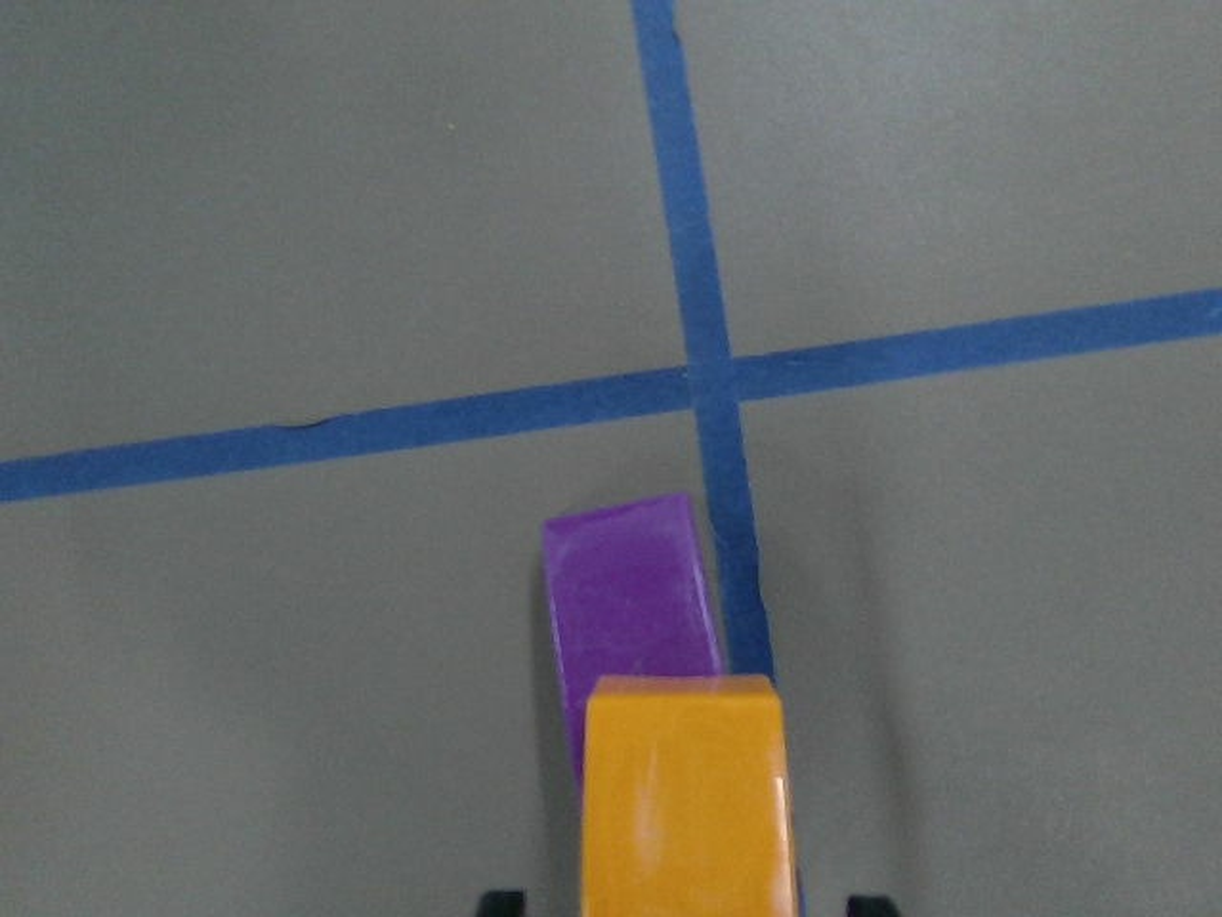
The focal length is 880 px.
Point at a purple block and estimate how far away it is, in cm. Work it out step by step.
Pixel: (625, 572)
Endpoints: (556, 651), (713, 621)
Size in the image = √((713 - 556)² + (651 - 621)²) = 160 px
Real size ≈ 3.2 cm
Distance = focal length × real size / size in the image = 880 × 3.2 / 160 = 17.6 cm
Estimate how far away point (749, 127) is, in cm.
20.0
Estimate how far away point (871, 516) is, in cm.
19.5
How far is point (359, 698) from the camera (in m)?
0.203
